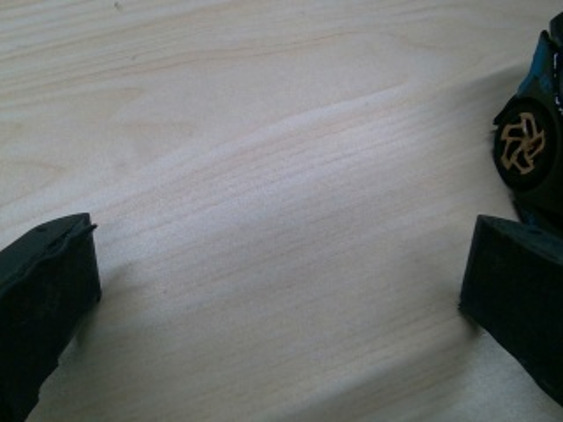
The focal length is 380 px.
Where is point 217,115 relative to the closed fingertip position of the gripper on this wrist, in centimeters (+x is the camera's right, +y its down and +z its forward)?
(-2.0, -3.9, 0.9)

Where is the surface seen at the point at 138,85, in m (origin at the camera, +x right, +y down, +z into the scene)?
(-0.049, -0.043, 0.126)

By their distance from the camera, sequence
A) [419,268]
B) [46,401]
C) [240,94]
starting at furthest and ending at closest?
[240,94]
[419,268]
[46,401]

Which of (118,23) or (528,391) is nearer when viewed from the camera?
(528,391)

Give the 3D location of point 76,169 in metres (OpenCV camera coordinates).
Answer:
(-0.063, -0.013, 0.111)

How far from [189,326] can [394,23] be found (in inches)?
5.15

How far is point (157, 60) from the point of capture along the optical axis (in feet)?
0.433

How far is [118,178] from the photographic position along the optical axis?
0.363 feet

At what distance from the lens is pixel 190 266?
0.333 ft

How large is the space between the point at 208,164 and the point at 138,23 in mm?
69

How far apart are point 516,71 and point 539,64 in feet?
0.138

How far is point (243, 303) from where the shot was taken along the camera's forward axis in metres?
0.099

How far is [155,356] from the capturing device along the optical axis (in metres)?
0.091

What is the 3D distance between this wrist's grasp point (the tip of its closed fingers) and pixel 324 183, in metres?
0.021

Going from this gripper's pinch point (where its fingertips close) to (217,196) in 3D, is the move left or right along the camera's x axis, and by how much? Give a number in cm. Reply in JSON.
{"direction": "left", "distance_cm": 1.8}

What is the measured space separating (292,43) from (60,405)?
0.436 ft

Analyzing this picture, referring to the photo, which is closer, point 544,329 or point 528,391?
point 544,329

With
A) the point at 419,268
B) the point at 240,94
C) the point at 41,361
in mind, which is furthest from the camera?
the point at 240,94

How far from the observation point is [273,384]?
0.300ft

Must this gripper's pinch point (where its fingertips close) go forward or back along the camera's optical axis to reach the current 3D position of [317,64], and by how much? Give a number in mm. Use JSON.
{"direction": "forward", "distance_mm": 22}

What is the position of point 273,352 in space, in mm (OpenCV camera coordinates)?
(-2, 35, 94)

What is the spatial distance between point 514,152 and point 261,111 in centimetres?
7.5

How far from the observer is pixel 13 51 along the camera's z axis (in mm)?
129

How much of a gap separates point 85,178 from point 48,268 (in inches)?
2.01

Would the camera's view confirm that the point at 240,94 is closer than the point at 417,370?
No

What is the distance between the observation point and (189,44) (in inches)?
5.36

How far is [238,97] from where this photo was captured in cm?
12.7
